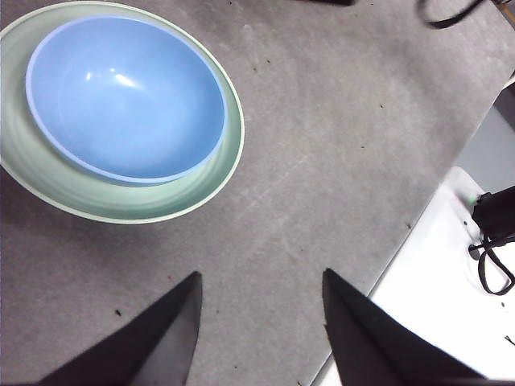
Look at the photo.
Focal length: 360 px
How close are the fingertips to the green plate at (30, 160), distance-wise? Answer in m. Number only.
0.226
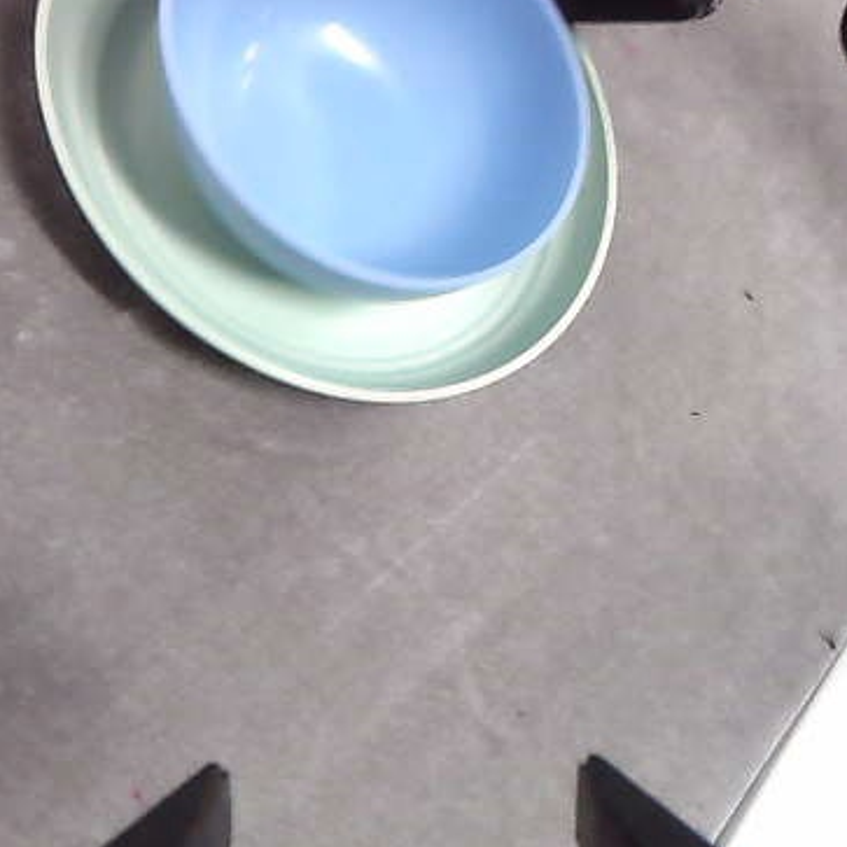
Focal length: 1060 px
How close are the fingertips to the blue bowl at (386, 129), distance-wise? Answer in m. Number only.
0.335
